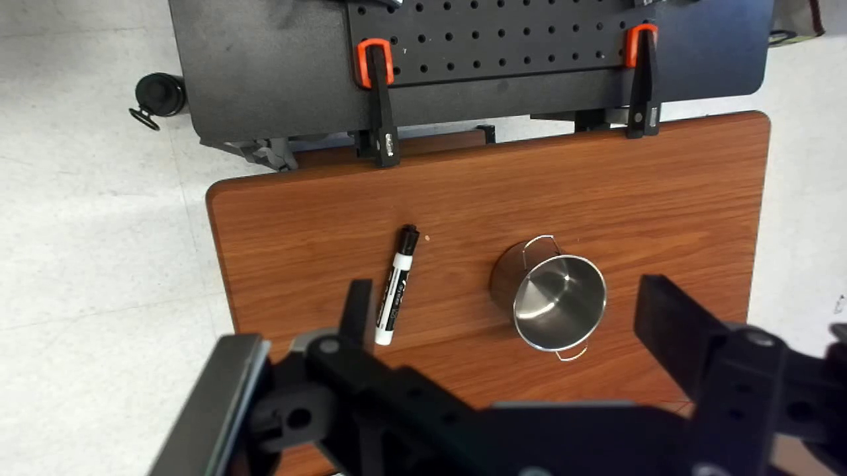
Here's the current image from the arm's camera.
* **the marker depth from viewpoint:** 49 centimeters
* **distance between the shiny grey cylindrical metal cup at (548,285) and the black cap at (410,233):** 17 centimeters
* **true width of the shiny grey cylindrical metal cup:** 12 centimeters
